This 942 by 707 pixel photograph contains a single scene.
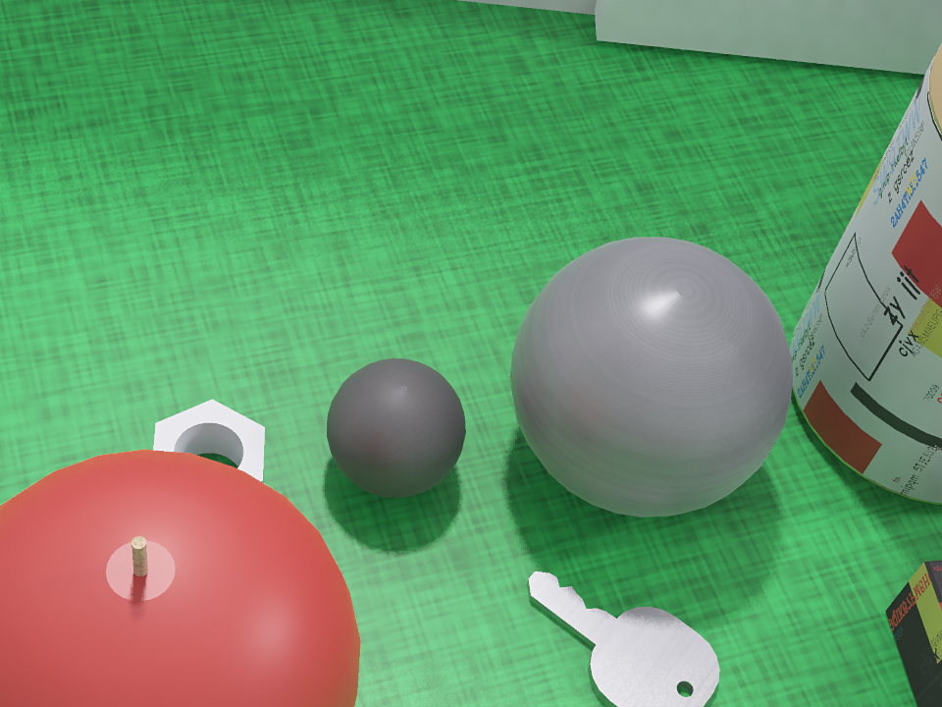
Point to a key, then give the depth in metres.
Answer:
[633,650], 0.364 metres

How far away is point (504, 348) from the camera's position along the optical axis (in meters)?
0.41

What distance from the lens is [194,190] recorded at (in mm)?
431

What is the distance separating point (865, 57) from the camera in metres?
0.49

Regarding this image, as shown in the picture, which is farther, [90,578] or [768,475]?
[768,475]

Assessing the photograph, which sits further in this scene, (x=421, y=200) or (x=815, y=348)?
(x=421, y=200)

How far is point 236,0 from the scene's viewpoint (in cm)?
47.7

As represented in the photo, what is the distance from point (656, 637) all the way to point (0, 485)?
159mm

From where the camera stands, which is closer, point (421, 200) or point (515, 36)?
point (421, 200)

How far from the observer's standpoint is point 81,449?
14.89 inches

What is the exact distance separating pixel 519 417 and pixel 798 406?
0.09m

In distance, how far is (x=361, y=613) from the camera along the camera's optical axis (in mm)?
363

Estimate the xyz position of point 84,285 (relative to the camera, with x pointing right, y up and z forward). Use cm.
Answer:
(-10.1, 1.8, 40.7)

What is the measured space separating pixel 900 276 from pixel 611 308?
68 millimetres

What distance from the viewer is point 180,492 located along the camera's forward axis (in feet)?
0.95

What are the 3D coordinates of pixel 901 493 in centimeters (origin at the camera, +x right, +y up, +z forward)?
(11.0, -3.6, 39.8)

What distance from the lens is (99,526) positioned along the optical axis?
0.926 ft

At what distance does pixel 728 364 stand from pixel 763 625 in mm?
73
